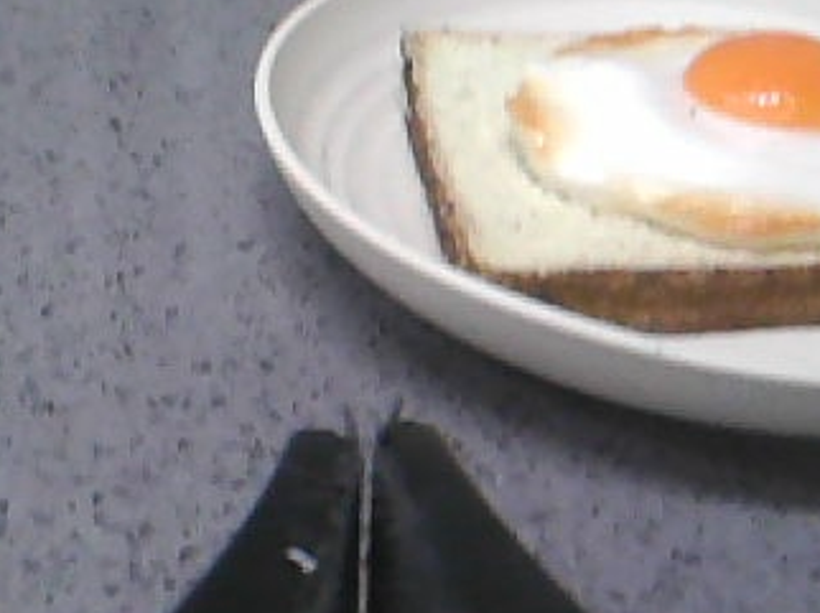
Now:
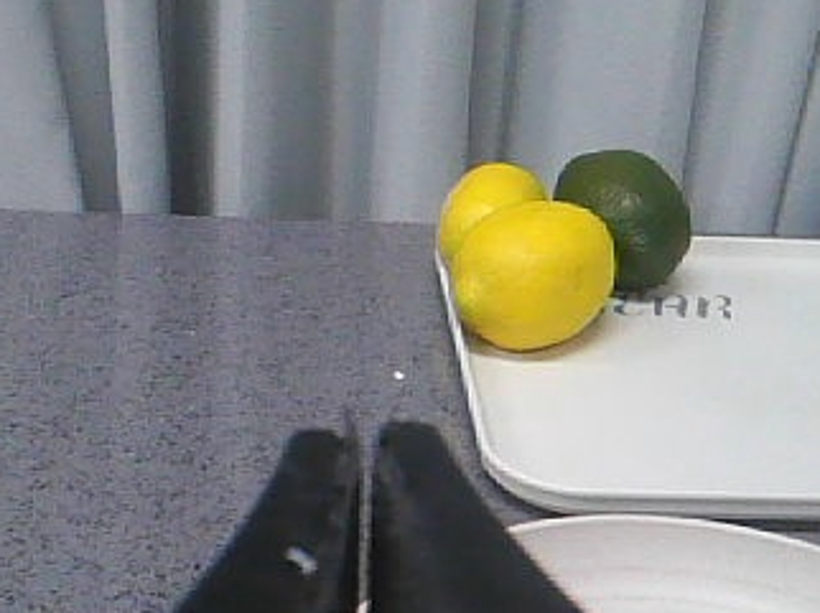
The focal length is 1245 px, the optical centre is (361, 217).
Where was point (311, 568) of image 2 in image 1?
on the gripper
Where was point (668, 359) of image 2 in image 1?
out of view
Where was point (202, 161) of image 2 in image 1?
out of view
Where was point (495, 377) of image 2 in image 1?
out of view
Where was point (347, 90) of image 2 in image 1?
out of view
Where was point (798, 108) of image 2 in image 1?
out of view
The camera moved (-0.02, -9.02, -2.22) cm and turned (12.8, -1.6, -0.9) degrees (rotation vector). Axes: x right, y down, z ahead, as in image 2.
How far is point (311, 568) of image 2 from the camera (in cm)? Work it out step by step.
Match in image 1: it moves with the camera, so can't triangulate
Depth ≈ 8.9 cm
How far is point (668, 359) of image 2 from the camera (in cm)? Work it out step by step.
Match in image 1: out of view, so can't triangulate
Depth ≈ 55.2 cm
